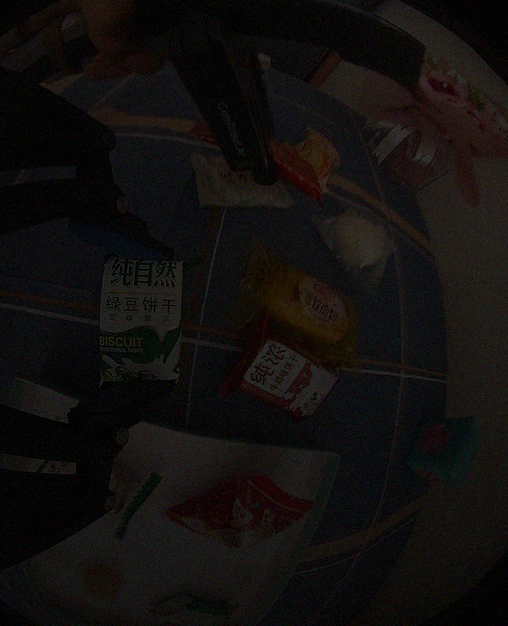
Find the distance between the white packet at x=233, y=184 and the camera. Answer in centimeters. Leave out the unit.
18.3

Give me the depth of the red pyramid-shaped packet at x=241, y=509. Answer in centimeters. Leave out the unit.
10.6

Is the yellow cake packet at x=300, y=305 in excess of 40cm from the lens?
No.

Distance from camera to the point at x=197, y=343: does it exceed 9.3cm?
Yes.

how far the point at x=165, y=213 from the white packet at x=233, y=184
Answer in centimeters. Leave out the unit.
6.3

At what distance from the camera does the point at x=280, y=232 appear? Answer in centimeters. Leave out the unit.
20.6

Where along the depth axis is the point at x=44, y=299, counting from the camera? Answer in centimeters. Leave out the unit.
13.6

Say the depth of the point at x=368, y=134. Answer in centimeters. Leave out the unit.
34.0

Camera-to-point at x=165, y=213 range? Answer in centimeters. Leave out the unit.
17.8

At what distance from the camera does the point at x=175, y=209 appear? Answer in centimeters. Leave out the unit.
18.1

